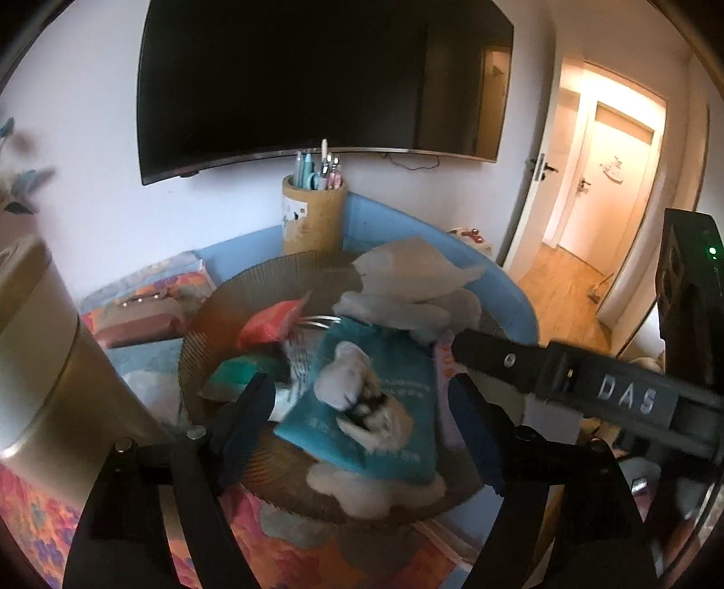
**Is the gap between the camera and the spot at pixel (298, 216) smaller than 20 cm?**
nope

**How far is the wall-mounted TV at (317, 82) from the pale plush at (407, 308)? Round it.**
approx. 34 cm

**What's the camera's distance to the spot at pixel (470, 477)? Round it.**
approx. 13 cm

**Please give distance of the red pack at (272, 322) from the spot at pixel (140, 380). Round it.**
approx. 12 cm

